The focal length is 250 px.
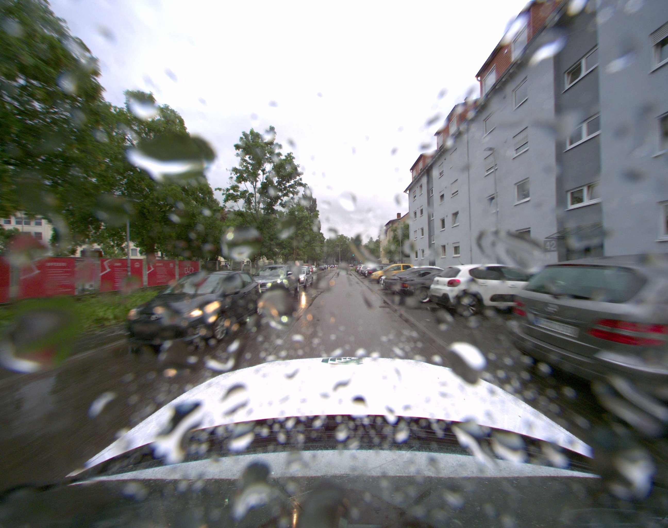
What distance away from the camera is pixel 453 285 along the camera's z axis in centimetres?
719

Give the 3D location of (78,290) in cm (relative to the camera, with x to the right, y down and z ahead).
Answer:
(-1030, 110, 988)

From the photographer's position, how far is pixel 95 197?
446 inches

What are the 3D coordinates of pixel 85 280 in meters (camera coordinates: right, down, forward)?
(-10.30, 0.70, 10.16)

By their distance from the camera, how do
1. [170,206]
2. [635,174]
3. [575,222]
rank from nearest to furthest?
[635,174] < [575,222] < [170,206]

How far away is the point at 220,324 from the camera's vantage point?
5.18 meters

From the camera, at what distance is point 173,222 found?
19.4 metres

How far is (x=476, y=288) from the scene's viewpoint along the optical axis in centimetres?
708

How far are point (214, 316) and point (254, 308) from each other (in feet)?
7.73

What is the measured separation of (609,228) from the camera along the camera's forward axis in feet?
31.5

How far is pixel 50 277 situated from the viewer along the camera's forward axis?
29.2ft

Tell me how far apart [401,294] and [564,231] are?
8.50m

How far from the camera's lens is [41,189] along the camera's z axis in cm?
808

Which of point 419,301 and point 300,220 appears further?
point 300,220

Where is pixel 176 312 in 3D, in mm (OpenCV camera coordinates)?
(-3016, 906, 4636)

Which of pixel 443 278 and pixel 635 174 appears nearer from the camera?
pixel 443 278

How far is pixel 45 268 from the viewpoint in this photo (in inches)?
346

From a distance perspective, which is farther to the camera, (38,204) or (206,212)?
(206,212)

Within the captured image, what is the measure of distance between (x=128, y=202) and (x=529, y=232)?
23.6 metres

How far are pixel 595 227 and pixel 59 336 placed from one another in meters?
17.2

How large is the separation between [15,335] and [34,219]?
13.7 feet

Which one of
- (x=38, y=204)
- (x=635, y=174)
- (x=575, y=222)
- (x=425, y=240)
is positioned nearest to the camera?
(x=38, y=204)

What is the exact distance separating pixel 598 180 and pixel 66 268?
21375 mm
